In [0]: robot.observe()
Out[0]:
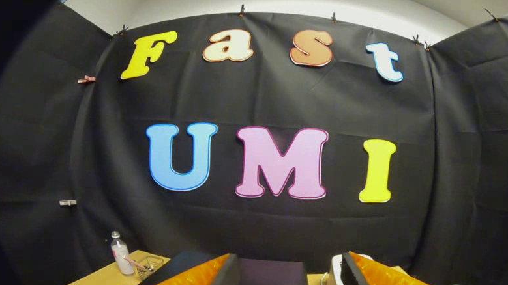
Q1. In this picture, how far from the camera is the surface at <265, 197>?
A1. About 777 mm

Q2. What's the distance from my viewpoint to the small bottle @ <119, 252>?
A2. About 513 mm

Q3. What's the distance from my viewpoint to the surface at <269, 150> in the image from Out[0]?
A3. About 808 mm

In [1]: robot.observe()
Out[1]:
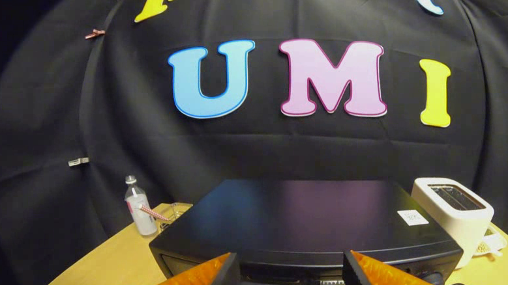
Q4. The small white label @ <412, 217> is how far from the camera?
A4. About 179 mm

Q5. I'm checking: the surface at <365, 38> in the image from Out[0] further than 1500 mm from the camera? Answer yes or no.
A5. No

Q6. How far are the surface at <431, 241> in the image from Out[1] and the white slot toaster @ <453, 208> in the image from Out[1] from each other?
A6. About 180 mm

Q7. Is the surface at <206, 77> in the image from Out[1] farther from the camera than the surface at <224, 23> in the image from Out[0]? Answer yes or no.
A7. No

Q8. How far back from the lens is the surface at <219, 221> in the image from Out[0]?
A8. About 775 mm

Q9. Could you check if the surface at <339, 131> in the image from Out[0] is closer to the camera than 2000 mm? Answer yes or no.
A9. Yes

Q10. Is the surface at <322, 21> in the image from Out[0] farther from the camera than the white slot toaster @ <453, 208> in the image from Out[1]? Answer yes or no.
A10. Yes

